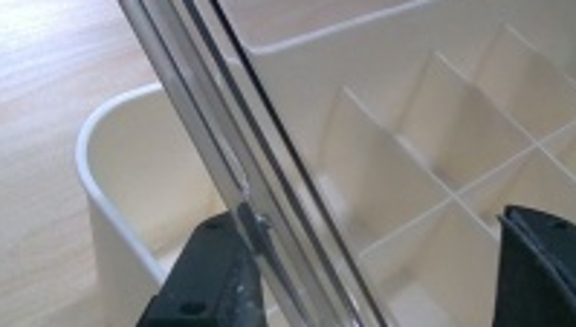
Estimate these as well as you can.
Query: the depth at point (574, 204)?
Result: Approximately 25.0 cm.
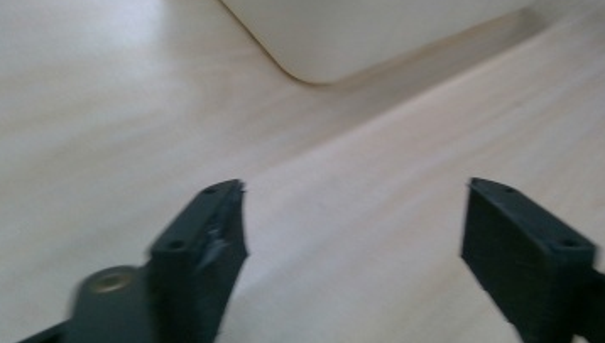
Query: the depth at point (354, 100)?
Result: Approximately 21.8 cm.
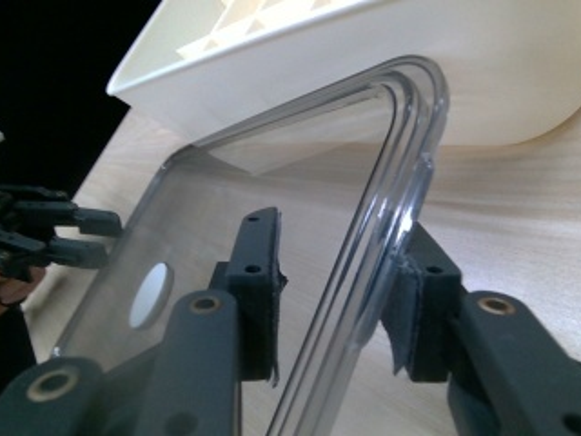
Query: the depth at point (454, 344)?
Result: Approximately 7.0 cm.
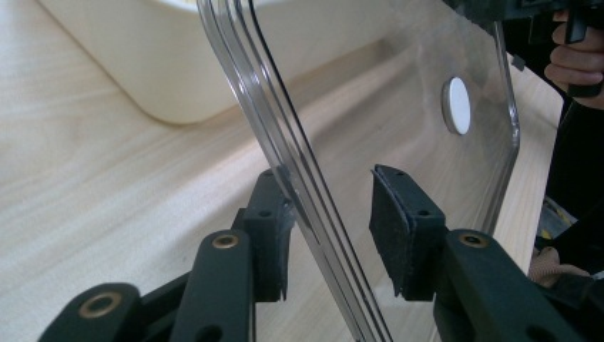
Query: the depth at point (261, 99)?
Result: Approximately 7.9 cm.
